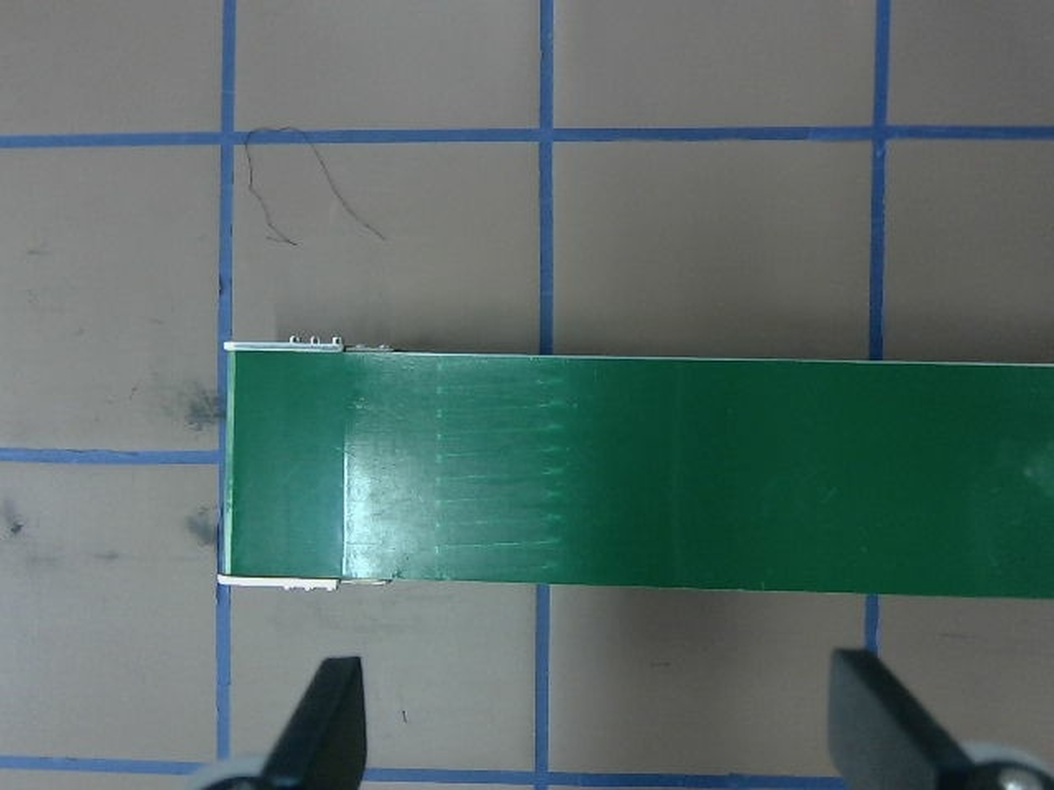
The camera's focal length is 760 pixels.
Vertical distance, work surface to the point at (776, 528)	7.1 cm.
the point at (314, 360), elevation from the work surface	7.1 cm.
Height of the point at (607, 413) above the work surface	7.1 cm.
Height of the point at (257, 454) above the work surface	7.0 cm.
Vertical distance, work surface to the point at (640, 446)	7.1 cm.
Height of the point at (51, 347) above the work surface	0.0 cm.
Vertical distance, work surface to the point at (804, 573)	7.1 cm.
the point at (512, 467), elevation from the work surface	7.0 cm.
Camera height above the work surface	56.5 cm.
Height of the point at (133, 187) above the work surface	0.0 cm.
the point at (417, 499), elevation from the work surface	7.0 cm.
